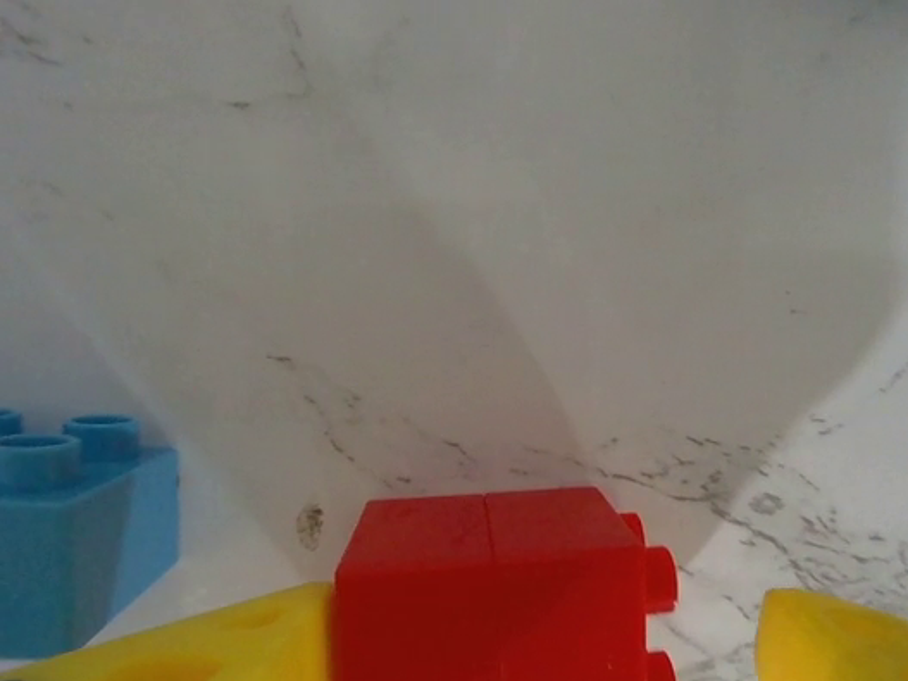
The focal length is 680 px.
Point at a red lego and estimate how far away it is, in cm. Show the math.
Position in the image: (495, 662)
Edges: (336, 652), (644, 633)
Size in pixels = √((644 − 336)² + (652 − 633)²) = 309 px
Real size ≈ 3.9 cm
Distance = focal length × real size / size in pixels = 680 × 3.9 / 309 = 8.6 cm
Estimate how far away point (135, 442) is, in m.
0.10
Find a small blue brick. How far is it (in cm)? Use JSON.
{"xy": [90, 504], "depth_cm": 8.2}
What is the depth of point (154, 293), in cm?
10.2
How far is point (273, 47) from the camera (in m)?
0.10
